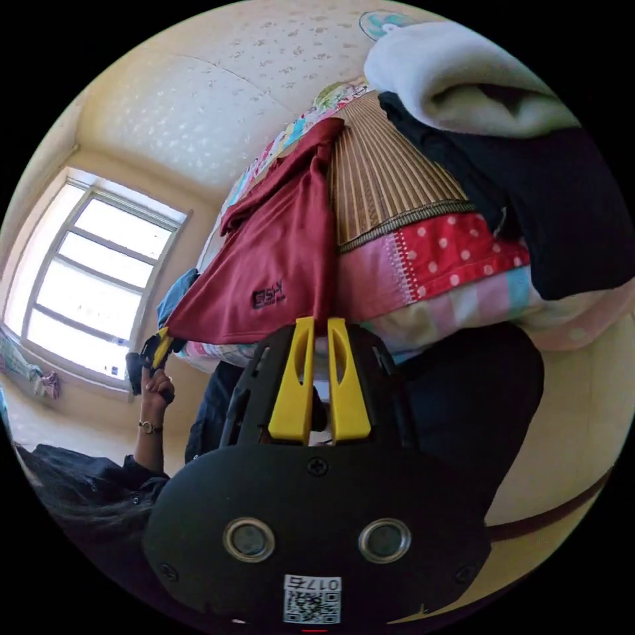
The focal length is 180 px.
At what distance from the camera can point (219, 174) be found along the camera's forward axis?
1444mm

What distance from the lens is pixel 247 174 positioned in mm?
1230

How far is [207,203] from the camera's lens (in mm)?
1734

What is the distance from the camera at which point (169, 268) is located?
57.57 inches

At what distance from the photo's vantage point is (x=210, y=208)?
1764 mm

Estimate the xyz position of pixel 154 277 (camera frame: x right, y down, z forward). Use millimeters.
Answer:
(-1572, -446, 1351)

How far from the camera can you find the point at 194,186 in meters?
1.513

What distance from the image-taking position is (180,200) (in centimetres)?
150.7

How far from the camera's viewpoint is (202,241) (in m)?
1.709

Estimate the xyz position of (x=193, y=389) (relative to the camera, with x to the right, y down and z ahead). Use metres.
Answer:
(-1.251, 0.662, 1.568)

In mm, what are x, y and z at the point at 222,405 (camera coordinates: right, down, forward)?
(-278, 241, 475)

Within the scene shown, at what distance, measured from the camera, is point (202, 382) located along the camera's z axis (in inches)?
65.00
